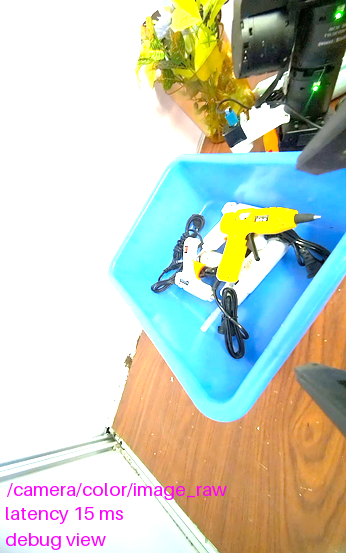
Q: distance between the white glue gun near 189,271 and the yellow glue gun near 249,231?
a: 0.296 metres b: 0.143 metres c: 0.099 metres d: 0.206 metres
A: b
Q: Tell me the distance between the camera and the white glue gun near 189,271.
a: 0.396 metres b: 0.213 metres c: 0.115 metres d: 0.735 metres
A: a
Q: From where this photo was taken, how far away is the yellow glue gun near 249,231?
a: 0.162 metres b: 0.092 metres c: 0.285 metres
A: c
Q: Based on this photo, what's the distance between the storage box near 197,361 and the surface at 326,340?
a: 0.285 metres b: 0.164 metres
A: b
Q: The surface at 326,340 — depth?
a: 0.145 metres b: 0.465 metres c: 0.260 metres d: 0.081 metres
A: c
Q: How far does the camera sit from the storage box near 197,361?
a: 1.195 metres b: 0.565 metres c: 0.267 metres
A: c
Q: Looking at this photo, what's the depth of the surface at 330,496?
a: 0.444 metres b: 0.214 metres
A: b
